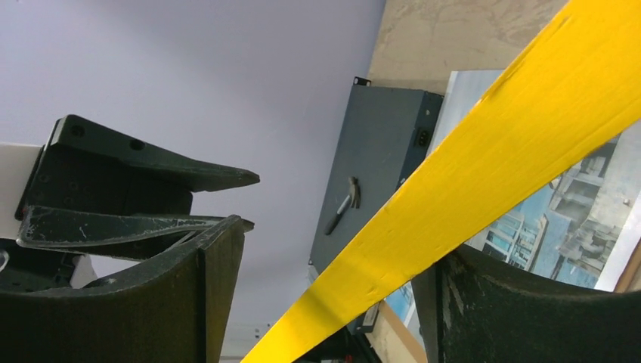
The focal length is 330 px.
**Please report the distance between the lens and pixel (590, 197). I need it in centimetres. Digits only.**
30.0

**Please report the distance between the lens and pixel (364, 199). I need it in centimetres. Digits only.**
62.3

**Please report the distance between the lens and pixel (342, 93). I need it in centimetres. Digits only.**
82.8

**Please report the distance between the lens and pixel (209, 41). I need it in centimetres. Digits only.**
70.8

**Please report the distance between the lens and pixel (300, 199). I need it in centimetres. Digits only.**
87.3

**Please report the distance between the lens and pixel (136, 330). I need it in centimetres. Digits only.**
6.5

